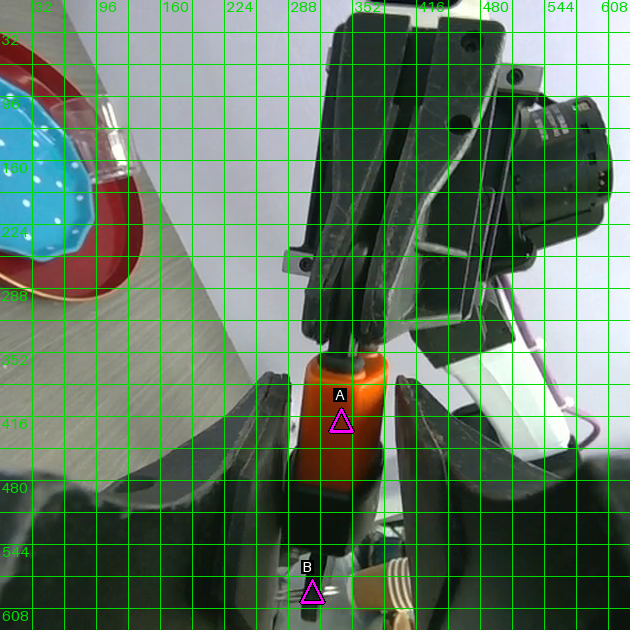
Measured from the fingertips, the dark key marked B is 0.06 m away.
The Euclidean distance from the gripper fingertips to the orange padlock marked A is 0.03 m.
